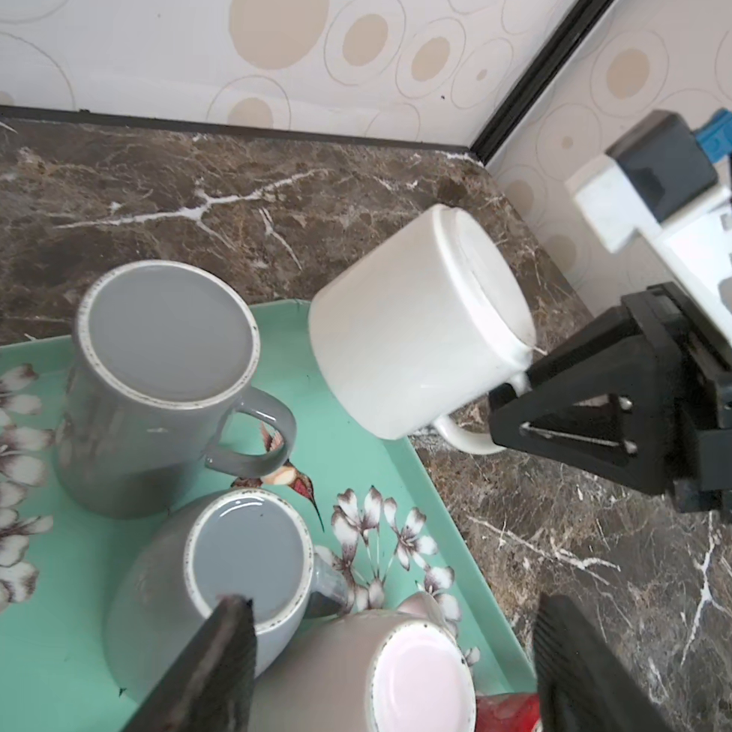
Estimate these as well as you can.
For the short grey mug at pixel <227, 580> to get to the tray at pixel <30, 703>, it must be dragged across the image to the left.
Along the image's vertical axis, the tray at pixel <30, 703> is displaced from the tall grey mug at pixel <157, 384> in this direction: down.
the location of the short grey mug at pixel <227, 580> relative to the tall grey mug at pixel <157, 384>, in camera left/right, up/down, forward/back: 3.3 centimetres right, 6.8 centimetres down and 1.4 centimetres back
